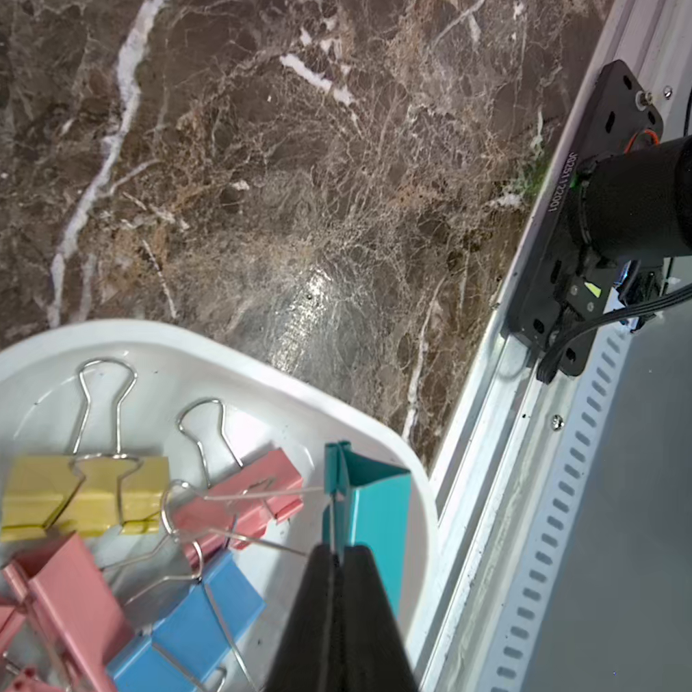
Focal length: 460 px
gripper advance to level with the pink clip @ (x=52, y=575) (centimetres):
3.2
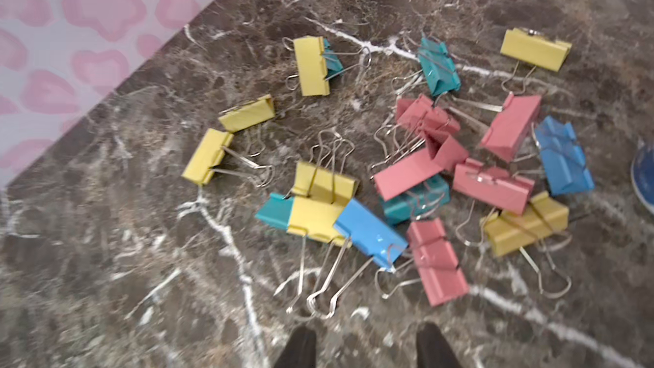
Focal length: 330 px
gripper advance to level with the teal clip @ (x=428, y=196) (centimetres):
14.3
